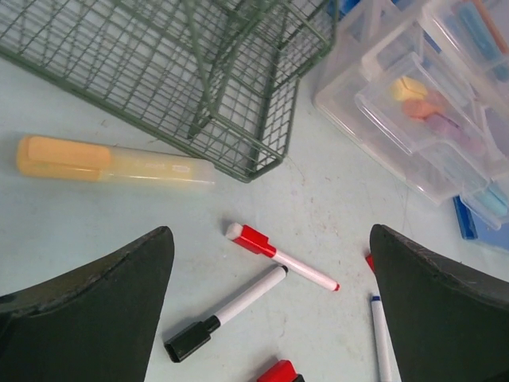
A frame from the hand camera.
[request] Would a robot be mistaken if it reported that the yellow highlighter at 50,158 appears right of the blue highlighter at 469,17 in the camera image?
[reply] Yes.
[request] Wedging a spacer between the yellow highlighter at 50,158 and the purple highlighter at 444,126, should it be placed just right or left of the yellow highlighter at 50,158 in the image?
[reply] Right.
[request] In photo terms, if a rope tied to the blue highlighter at 469,17 is pulled rightwards, does the blue highlighter at 469,17 move away from the centre or toward the centre?
[reply] Away from the centre.
